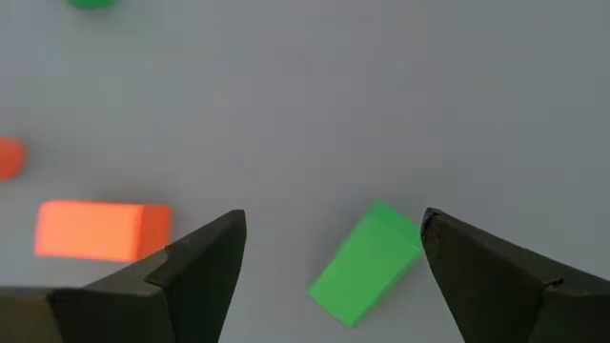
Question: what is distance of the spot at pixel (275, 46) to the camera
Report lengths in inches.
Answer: 7.5 in

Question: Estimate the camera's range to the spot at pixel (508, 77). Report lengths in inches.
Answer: 6.4 in

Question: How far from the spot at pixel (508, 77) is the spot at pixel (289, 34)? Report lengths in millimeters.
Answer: 127 mm

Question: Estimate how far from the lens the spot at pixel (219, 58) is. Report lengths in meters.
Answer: 0.197 m

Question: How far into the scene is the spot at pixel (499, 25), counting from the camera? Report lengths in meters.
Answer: 0.168 m

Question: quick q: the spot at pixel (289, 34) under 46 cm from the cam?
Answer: Yes

